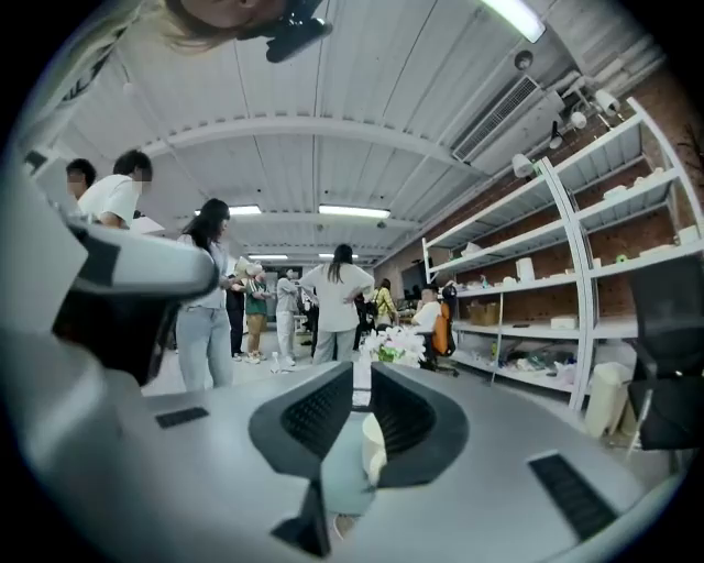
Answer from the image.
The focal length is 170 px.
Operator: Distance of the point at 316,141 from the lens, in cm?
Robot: 178.8 centimetres
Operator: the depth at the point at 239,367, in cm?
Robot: 226.0 centimetres
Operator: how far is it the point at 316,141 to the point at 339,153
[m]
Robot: 0.378 metres
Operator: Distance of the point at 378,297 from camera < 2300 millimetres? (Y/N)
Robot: N
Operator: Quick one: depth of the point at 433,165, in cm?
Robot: 220.5 centimetres
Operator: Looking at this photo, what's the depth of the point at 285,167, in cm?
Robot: 218.9 centimetres
